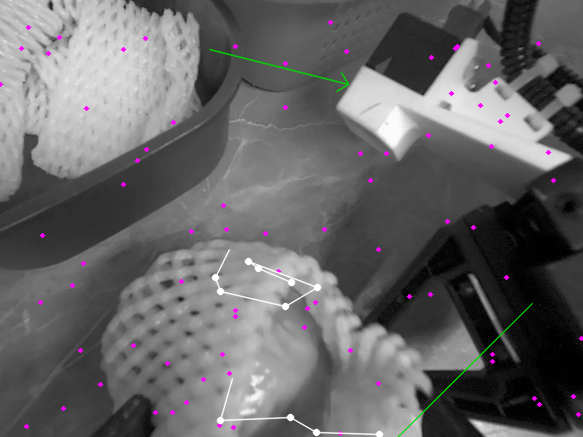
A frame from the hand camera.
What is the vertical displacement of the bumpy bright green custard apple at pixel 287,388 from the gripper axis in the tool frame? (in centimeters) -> 0.3 cm up
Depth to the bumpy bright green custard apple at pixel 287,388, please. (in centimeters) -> 9.9 cm
